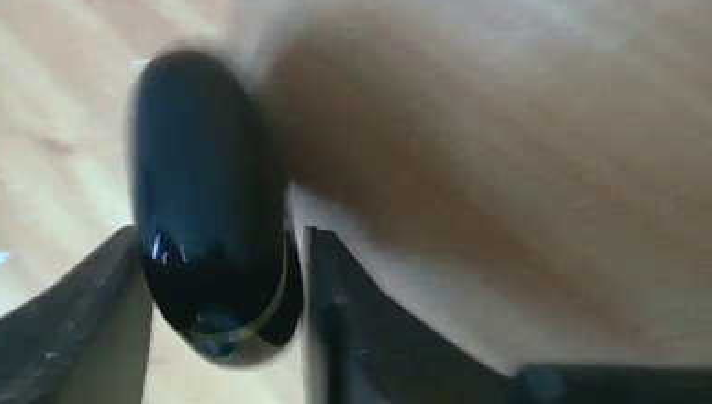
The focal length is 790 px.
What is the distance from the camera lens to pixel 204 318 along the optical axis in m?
0.126

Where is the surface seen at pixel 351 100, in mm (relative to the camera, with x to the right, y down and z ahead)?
(-1, -18, 141)

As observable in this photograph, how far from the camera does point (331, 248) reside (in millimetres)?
126

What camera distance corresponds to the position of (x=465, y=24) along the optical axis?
12.0cm

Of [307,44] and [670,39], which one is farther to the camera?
[307,44]

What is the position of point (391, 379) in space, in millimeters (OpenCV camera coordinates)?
(3, 17, 78)

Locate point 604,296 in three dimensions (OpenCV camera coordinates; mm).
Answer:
(36, 14, 124)

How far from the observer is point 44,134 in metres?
0.227

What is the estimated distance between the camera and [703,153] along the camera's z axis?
10.6cm

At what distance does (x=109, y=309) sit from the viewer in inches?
4.25

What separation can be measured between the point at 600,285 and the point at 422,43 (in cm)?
4.5

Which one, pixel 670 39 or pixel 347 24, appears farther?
pixel 347 24

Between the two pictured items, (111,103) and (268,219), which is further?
(111,103)

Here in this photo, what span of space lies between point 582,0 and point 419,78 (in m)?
0.030

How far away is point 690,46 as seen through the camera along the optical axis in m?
0.101

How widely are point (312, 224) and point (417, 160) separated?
3.3 centimetres

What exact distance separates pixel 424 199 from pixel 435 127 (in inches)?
0.55

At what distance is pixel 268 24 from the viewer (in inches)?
5.77

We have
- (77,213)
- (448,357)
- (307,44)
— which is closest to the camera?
(448,357)

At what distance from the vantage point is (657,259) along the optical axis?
0.116 meters

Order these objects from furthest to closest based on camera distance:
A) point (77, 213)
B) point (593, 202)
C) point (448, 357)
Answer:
point (77, 213), point (593, 202), point (448, 357)

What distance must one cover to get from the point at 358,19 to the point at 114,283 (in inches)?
2.32
